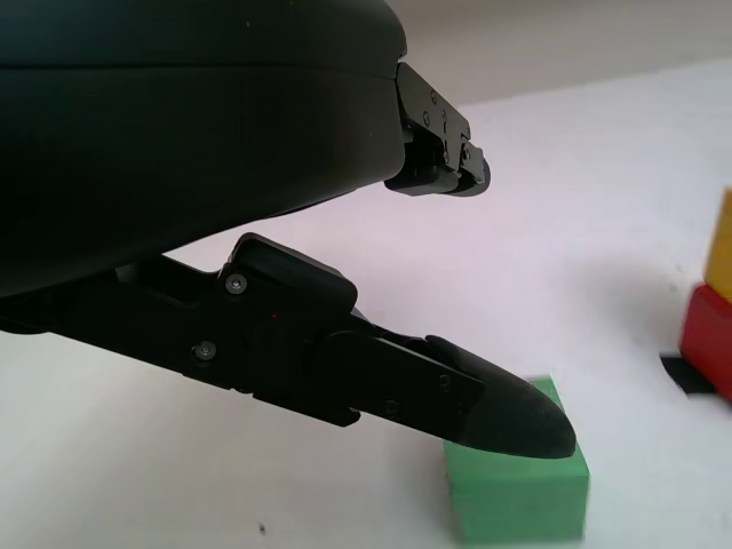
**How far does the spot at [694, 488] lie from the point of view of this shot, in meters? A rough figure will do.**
0.19

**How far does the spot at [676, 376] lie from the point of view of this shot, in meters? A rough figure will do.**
0.23

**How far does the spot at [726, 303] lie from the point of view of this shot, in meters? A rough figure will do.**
0.20

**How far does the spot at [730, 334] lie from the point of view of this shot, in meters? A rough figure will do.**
0.20

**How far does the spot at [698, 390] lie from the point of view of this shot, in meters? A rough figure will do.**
0.22

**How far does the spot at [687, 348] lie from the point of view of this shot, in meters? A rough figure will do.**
0.23

